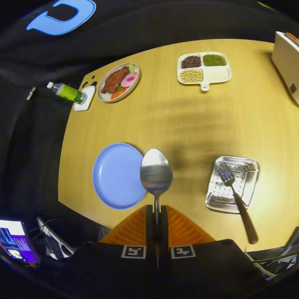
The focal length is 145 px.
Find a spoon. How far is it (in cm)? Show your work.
Pixel: (156, 175)
Endpoints: (145, 189), (173, 179)
Apparent size = sqrt((173 - 145)^2 + (189 - 179)^2) = 30 px
Real size ≈ 3.0 cm
Distance = focal length * real size / apparent size = 145 * 3.0 / 30 = 14.5 cm
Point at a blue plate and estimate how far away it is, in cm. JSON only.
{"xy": [116, 175], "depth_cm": 41.4}
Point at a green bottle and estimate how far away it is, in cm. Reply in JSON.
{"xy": [67, 92], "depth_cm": 49.4}
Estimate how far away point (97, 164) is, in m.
0.433
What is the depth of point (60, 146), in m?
0.921
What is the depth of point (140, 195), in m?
0.359
